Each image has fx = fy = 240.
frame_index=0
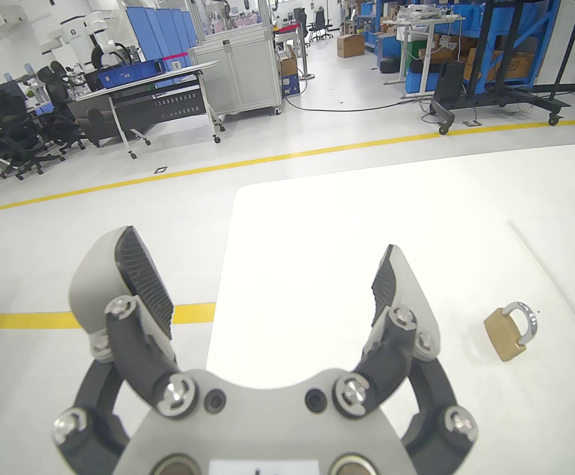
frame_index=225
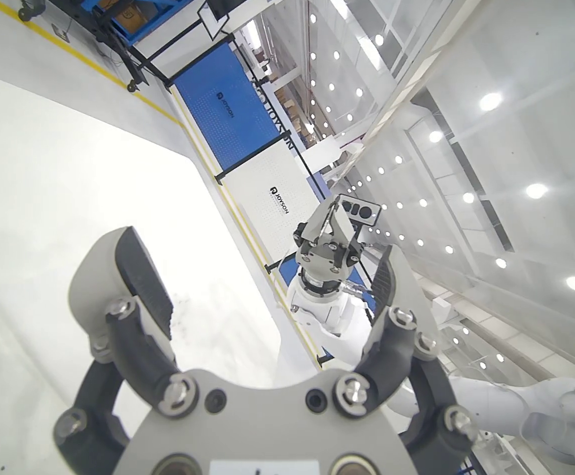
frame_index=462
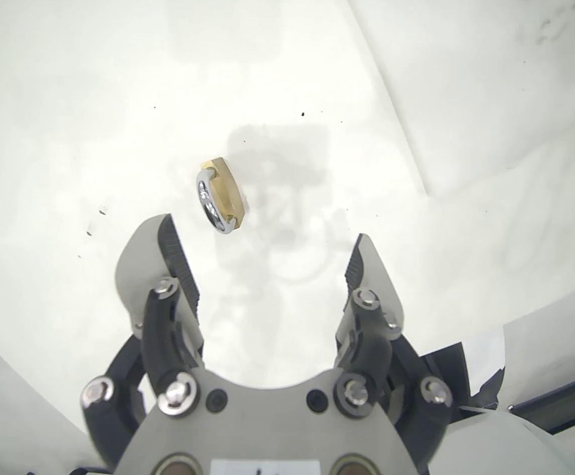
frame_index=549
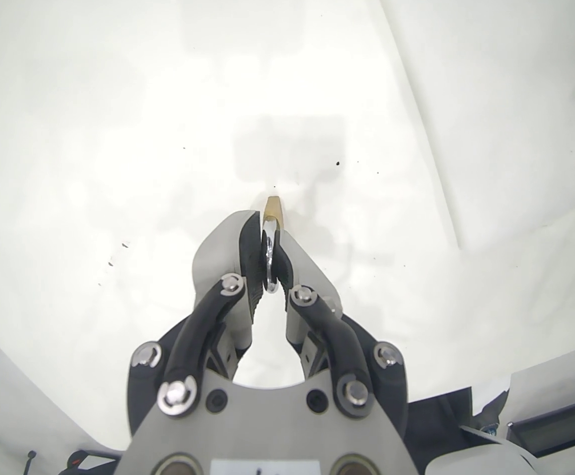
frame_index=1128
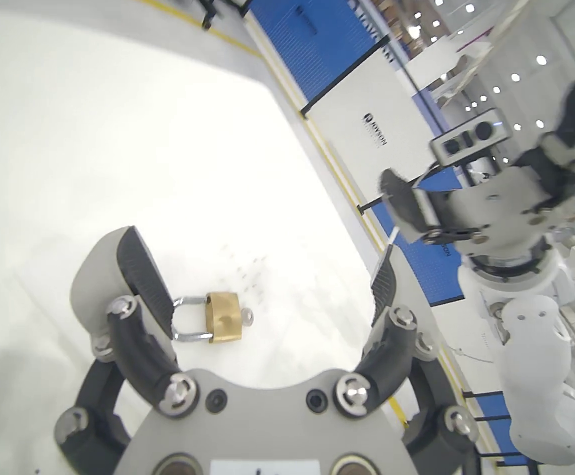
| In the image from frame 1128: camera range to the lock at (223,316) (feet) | 0.7 |
